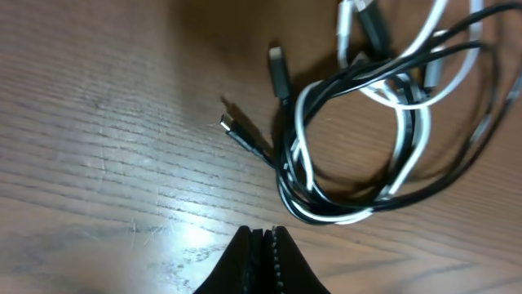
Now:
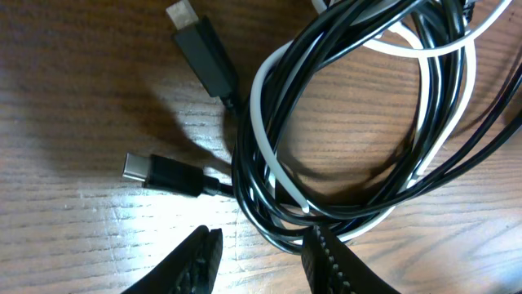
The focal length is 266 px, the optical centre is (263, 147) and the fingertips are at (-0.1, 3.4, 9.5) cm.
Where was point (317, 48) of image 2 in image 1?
[336, 86]
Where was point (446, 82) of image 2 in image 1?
[412, 129]
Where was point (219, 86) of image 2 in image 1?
[283, 91]
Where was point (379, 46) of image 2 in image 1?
[370, 95]
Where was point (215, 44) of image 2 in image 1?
[285, 71]
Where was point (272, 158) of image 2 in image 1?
[302, 143]
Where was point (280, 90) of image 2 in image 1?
[312, 103]
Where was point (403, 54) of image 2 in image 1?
[386, 103]
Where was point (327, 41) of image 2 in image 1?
[341, 83]
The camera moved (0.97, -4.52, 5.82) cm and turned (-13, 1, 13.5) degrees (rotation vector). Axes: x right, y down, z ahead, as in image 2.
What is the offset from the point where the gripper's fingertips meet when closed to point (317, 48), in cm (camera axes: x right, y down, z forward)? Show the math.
Match in image 1: (336, 86)
Lens distortion: small
With the camera's turn undone = (336, 86) rotated by (13, -1, -13.5) degrees = (312, 2)
Shift in y = 2 - 48 = -46 px
Pixels from centre = 2 - 147 = -145 px
Depth = (focal length × move down - pixels from centre × move ahead) / shift = (266 × (-4.52) - (-145) × 5.82) / (-46) = (-1202.32 - (-843.9)) / (-46) = -358.42 / (-46) = 7.8 cm
Right of the camera = (x - centre x) × depth / focal length = (317 - 263) × 7.8 / 266 = 1.6 cm
Down from the camera = (y - centre y) × depth / focal length = (48 - 147) × 7.8 / 266 = -2.9 cm
Offset = (right, down, depth) - fingertips = (1.6, -2.9, 7.8) - (-0.1, 3.4, 9.5) = (1.7, -6.3, -1.7) cm
Between the fingers? no
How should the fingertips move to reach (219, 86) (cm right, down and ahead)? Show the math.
Match in image 1: (283, 91)
Lens distortion: small
With the camera's turn undone = (283, 91) rotated by (13, -1, -13.5) degrees = (258, 21)
Shift in y = 21 - 86 = -65 px
Pixels from centre = 21 - 147 = -126 px
Depth = (focal length × move down - pixels from centre × move ahead) / shift = (266 × (-4.52) - (-126) × 5.82) / (-65) = (-1202.32 - (-733.32)) / (-65) = -469 / (-65) = 7.2 cm
Right of the camera = (x - centre x) × depth / focal length = (219 - 263) × 7.2 / 266 = -1.2 cm
Down from the camera = (y - centre y) × depth / focal length = (86 - 147) × 7.2 / 266 = -1.7 cm
Offset = (right, down, depth) - fingertips = (-1.2, -1.7, 7.2) - (-0.1, 3.4, 9.5) = (-1.1, -5.1, -2.3) cm
Between the fingers? no
